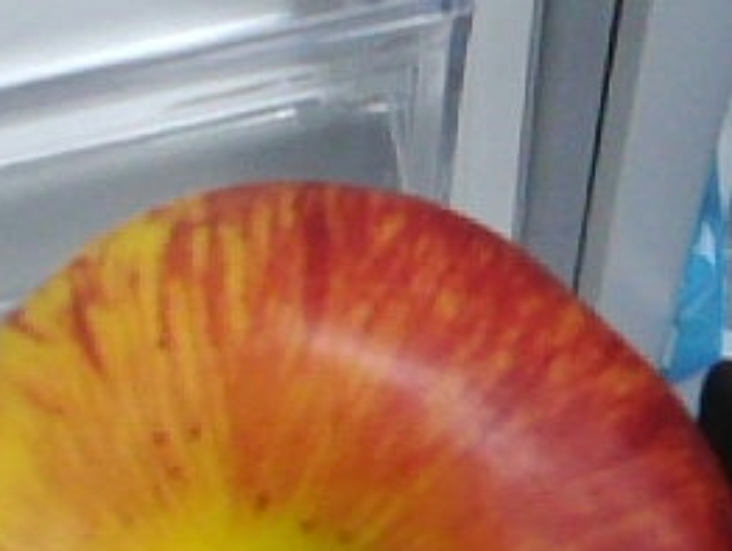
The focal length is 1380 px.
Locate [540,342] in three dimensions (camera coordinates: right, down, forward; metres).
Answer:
(0.012, 0.005, 0.099)

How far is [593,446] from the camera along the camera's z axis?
0.10 metres

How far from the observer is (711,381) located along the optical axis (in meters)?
0.12

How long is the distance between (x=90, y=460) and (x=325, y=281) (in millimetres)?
20

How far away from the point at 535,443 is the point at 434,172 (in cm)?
18.5

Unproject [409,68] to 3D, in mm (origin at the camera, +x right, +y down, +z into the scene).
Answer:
(8, -39, 260)

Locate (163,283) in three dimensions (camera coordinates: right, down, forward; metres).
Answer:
(-0.014, 0.001, 0.098)

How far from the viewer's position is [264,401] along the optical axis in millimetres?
93

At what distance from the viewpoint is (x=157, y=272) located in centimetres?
9.9

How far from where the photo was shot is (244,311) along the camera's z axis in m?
0.10

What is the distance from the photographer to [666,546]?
0.311 feet

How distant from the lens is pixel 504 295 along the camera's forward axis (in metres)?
0.10

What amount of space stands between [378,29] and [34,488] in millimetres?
171

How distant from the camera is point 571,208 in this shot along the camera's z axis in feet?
1.43

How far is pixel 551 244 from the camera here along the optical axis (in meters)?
0.44
